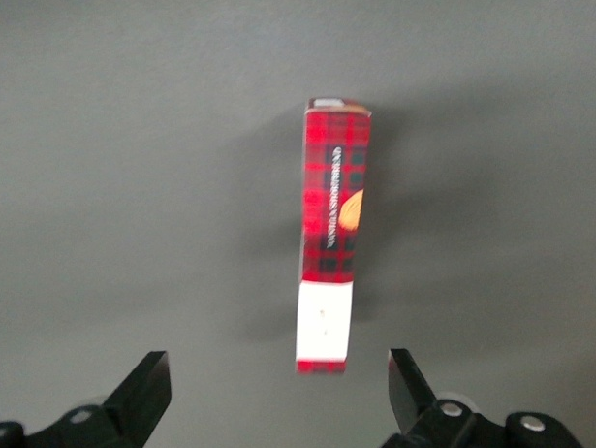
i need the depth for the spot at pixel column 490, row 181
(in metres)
0.345 metres or so.
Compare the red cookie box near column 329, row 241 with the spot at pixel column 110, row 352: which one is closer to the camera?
Looks like the red cookie box near column 329, row 241.
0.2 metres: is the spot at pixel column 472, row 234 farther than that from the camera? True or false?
True.
